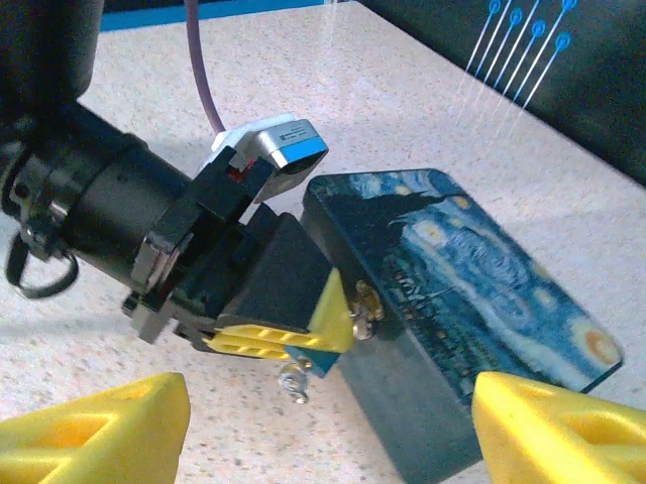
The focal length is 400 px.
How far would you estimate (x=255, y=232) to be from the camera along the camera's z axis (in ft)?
0.588

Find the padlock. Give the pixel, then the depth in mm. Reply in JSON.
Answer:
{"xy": [316, 361], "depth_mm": 191}

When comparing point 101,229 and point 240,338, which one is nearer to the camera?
point 101,229

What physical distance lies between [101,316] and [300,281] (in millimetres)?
179

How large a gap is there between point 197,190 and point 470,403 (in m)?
0.145

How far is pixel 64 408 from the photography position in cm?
7.3

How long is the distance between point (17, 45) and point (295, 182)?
0.497 ft

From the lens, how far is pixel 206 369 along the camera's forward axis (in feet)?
0.850

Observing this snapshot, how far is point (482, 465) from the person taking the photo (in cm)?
24.4

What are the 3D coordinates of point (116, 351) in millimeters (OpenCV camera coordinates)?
(-138, 70, 259)

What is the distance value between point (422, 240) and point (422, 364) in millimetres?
76

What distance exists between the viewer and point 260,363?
0.266 metres

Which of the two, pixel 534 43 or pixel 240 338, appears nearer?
pixel 240 338

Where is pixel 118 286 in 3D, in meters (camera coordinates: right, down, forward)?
(-0.152, 0.030, 0.289)

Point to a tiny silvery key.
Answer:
(294,382)

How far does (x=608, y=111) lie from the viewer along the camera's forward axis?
46.9cm

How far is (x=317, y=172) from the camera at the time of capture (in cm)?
39.7

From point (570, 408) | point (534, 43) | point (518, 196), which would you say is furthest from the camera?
point (534, 43)

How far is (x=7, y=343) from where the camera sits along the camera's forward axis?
0.253 meters

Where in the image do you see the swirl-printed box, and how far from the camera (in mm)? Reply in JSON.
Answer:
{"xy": [474, 272], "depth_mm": 230}
